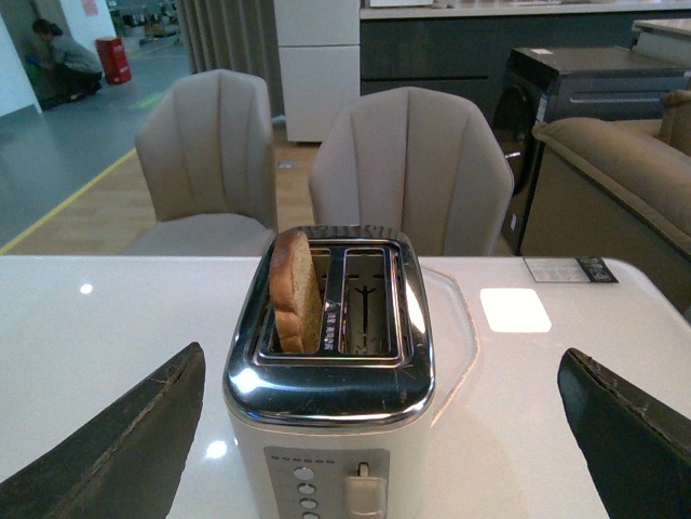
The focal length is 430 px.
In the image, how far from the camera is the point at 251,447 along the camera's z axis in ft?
0.947

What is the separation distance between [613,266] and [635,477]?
0.771 meters

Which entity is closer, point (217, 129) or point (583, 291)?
point (583, 291)

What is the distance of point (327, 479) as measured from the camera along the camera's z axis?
0.295m

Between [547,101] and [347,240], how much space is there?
160.8cm

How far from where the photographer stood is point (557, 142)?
5.164ft

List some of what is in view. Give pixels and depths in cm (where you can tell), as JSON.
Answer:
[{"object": "toaster", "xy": [336, 423], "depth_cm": 26.6}, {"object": "transparent board", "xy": [459, 314]}]

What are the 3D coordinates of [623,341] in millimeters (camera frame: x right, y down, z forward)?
(382, 105, 586)

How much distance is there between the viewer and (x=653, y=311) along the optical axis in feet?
2.085

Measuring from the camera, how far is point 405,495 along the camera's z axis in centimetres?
33.0

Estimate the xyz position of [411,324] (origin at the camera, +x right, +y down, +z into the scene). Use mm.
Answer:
(51, 47, 333)

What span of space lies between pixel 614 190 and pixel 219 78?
1228 mm

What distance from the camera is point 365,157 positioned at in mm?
1070

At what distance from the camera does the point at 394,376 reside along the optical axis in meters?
0.288

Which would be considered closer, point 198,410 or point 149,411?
point 149,411

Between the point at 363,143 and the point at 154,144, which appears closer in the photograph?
the point at 363,143

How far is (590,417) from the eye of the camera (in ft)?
0.290

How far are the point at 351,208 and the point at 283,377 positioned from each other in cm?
83.9
